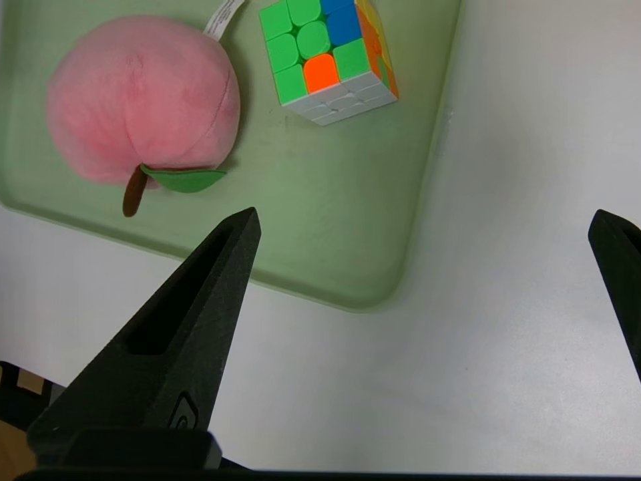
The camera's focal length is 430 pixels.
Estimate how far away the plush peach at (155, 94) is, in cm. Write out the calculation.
Actual span ≈ 11.0 cm
Edge pixels: (47, 114), (237, 80)
Span in the image = √((237 - 47)² + (114 - 80)²) = 193 px
Depth = focal length · actual span / span in the image = 430 · 11.0 / 193 = 24.5 cm
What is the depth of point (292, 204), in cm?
30.1
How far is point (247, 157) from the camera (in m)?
0.310
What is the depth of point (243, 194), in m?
0.311
